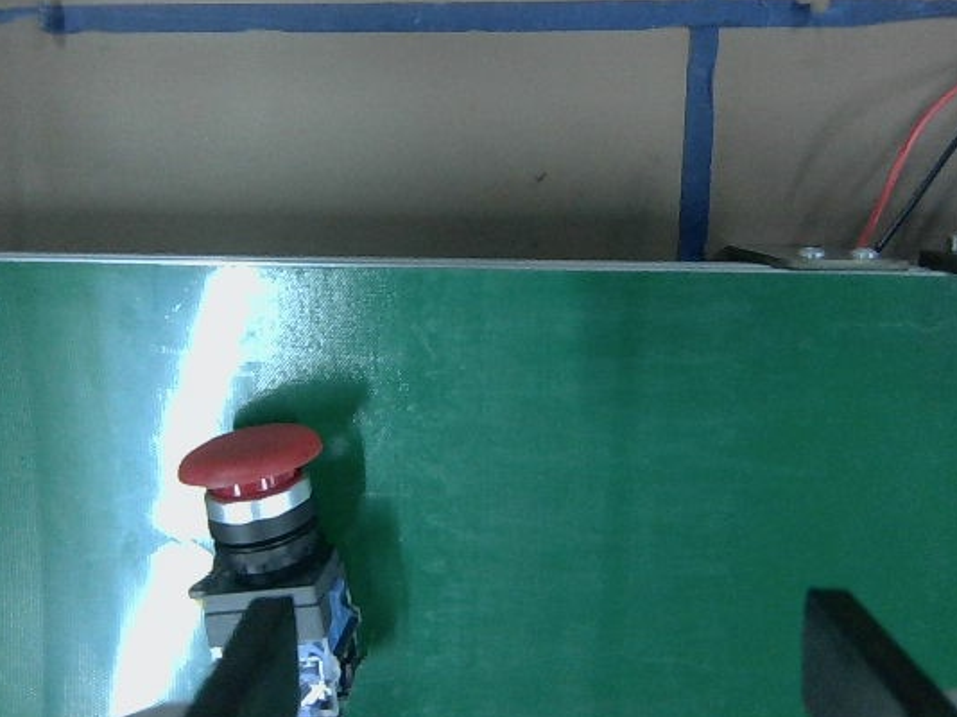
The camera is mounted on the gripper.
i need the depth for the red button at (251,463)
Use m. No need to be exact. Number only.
0.23
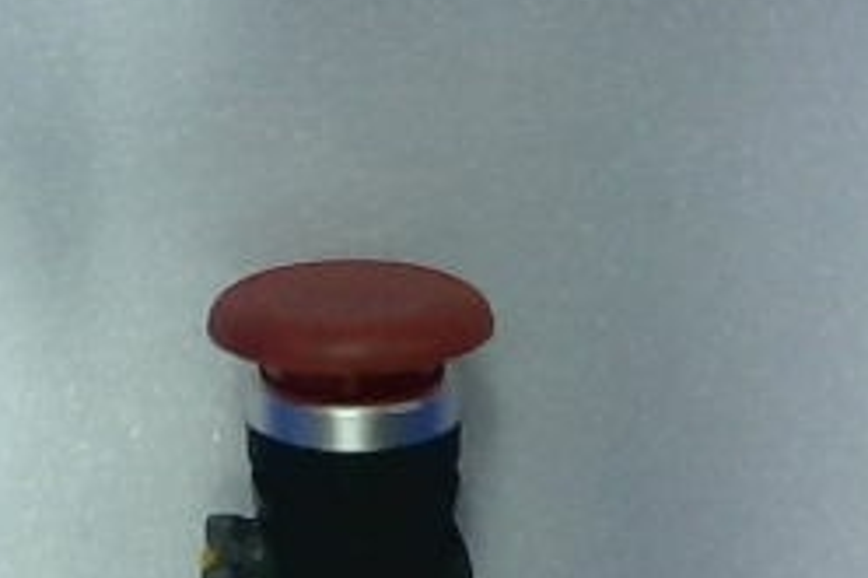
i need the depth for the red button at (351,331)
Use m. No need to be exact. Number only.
0.21
